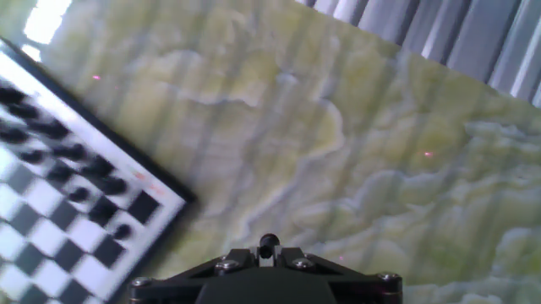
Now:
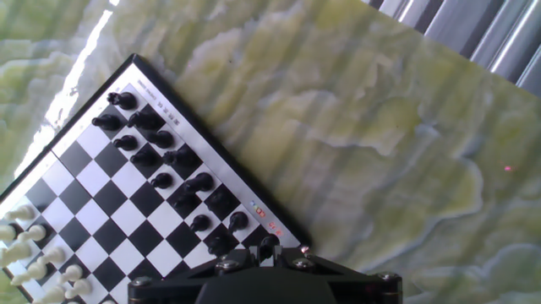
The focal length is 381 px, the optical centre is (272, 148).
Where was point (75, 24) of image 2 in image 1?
out of view
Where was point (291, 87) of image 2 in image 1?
[155, 50]
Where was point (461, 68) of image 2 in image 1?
[307, 17]
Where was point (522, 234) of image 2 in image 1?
[382, 161]
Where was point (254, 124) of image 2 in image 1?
[123, 92]
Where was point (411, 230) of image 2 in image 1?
[286, 173]
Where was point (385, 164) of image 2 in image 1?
[254, 114]
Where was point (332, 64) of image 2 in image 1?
[193, 25]
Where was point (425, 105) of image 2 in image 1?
[283, 55]
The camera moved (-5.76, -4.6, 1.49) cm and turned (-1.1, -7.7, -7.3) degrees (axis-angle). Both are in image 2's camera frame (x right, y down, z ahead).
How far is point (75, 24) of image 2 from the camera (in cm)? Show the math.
Same point in image 1: out of view, so can't triangulate
Estimated depth ≈ 33.6 cm
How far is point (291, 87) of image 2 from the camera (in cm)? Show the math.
Same point in image 1: (155, 50)
Lens distortion: small
With the camera's turn undone = (155, 50) rotated by (1.1, 7.7, 7.3) degrees = (222, 35)
Shift in x = 222 - 291 = -69 px
Pixels from centre = 222 - 272 = -50 px
Depth = (focal length × move right - pixels from centre × move ahead) / shift = (381 × (-5.76) - (-50) × 1.49) / (-69) = (-2194.56 - (-74.5)) / (-69) = -2120.06 / (-69) = 30.7 cm
